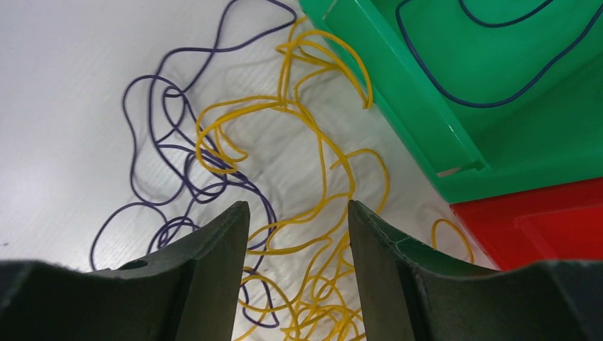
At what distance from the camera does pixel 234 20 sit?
0.573ft

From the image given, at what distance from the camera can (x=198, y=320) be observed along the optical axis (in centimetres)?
7.8

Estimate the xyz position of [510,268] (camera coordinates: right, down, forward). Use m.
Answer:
(0.099, 0.045, 0.143)

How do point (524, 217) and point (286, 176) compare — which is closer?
point (524, 217)

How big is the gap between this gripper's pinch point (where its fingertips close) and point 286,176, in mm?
39

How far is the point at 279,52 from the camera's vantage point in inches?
6.86

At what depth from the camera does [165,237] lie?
0.199 m

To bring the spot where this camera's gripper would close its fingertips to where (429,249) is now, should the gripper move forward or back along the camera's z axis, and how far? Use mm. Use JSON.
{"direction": "back", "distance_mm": 61}

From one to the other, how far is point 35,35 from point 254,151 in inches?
6.13

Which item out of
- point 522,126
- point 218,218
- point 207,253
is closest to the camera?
point 207,253

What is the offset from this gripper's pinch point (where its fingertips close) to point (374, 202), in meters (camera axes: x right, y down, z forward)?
(0.045, 0.002, 0.032)

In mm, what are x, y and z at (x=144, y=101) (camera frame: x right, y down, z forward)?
(-96, -43, 188)

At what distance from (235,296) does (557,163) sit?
0.125m

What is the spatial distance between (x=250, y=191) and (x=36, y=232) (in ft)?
0.522

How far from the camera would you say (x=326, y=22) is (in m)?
0.138

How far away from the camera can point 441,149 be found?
0.135 metres

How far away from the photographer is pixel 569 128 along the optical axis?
11.1 centimetres

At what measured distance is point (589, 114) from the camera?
0.111 metres

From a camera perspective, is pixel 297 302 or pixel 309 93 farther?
pixel 297 302

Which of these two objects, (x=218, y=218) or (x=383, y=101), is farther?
(x=383, y=101)

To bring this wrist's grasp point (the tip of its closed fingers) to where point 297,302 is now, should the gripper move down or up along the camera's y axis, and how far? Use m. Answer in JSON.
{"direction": "down", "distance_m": 0.067}

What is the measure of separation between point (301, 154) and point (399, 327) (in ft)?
0.393

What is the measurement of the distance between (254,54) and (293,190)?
0.083m

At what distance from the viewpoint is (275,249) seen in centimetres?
19.3

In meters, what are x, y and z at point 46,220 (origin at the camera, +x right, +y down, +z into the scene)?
(-0.176, 0.034, 0.211)

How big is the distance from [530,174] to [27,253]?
30.4 cm

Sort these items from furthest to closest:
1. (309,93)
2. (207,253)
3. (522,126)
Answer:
(309,93)
(522,126)
(207,253)
